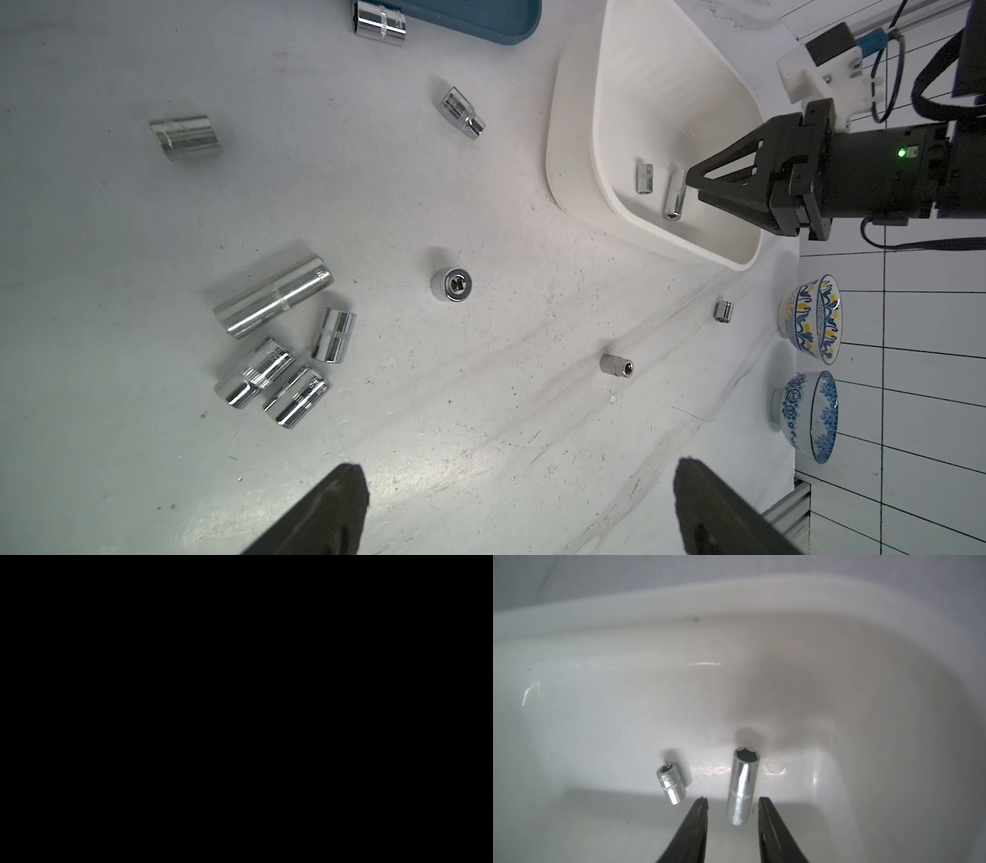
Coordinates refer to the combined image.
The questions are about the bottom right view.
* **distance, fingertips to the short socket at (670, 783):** 0.055 meters
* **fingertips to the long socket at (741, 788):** 0.013 meters
